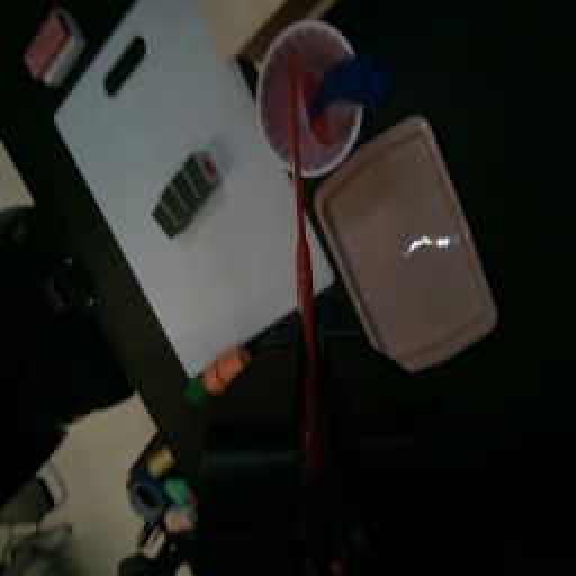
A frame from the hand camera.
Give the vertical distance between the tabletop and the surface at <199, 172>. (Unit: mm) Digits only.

37

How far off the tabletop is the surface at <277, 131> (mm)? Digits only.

85

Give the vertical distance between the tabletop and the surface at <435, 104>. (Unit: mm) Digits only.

0

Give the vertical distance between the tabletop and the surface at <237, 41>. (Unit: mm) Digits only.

104

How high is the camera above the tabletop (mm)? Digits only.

438

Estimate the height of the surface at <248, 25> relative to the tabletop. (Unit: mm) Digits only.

105

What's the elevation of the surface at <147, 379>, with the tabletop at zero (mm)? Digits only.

0

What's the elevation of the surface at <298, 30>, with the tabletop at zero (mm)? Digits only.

102

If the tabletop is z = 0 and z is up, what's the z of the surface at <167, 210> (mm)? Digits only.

38

